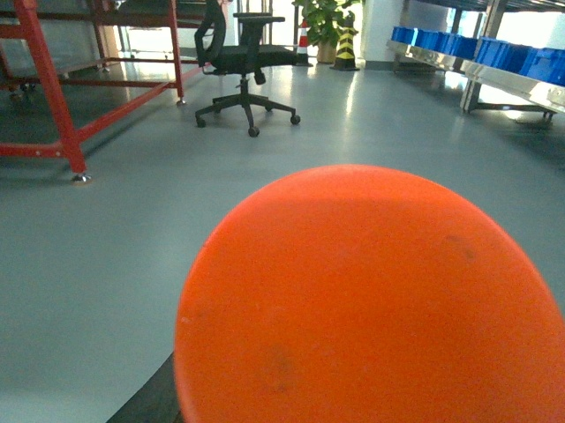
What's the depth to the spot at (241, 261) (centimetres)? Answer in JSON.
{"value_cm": 7.1}

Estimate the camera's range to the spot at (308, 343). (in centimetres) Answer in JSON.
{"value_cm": 6.2}

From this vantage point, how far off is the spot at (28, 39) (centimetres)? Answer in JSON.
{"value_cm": 118.9}

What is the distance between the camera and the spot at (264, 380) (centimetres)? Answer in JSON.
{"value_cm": 6.0}

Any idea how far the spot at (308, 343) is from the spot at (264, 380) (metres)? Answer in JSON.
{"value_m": 0.010}

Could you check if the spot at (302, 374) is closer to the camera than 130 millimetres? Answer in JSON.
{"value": true}

